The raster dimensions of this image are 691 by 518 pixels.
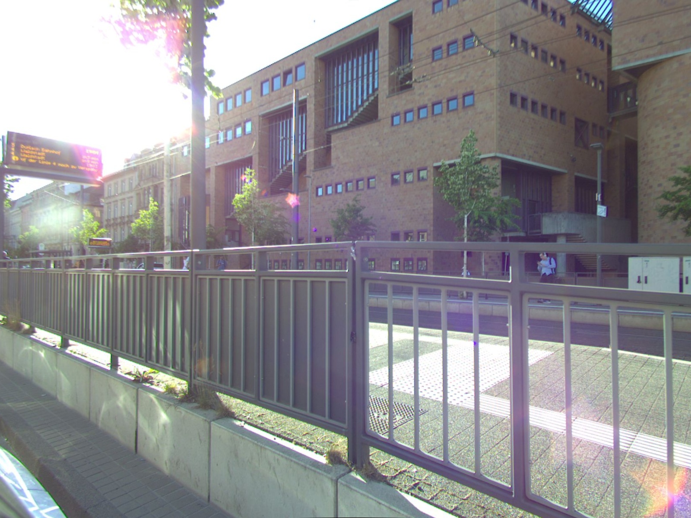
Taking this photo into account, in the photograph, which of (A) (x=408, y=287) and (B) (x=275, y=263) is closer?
(B) (x=275, y=263)

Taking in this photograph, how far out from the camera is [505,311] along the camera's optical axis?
448 inches

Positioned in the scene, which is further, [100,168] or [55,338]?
[100,168]

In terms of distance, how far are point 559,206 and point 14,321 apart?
33.9m

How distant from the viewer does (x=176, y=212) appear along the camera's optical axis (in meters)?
56.3

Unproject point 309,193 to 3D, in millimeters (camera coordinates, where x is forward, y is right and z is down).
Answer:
(39089, -3194, -5767)

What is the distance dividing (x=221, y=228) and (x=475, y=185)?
4118 centimetres

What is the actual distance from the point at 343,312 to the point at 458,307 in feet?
11.2

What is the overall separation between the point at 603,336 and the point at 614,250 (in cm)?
2846

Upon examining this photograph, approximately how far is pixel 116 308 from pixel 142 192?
63831 millimetres

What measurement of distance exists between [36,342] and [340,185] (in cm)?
3225

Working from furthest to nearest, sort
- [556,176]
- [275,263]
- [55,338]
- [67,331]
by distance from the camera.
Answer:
1. [556,176]
2. [55,338]
3. [67,331]
4. [275,263]

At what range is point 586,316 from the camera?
33.0 feet

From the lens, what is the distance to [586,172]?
110ft

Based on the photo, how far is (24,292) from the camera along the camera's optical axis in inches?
234

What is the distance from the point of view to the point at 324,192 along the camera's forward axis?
37.8 metres

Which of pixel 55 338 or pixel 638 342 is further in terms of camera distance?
pixel 638 342

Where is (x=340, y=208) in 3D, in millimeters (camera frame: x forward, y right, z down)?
(36386, -373, -4174)

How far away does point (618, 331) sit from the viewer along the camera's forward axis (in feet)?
29.4

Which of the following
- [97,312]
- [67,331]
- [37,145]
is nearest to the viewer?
[97,312]

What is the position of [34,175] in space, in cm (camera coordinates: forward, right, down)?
(851, -601, -158)

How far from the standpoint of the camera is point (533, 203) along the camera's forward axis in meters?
31.8

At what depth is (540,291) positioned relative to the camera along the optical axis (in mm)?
13277
